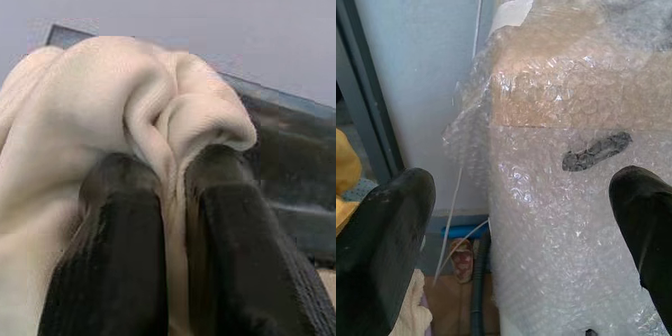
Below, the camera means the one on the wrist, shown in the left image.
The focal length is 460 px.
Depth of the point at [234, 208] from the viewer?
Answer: Estimated at 70 mm.
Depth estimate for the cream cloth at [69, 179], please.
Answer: 89 mm.
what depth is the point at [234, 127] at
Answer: It's roughly 90 mm from the lens.
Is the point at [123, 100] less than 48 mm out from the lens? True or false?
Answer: False.
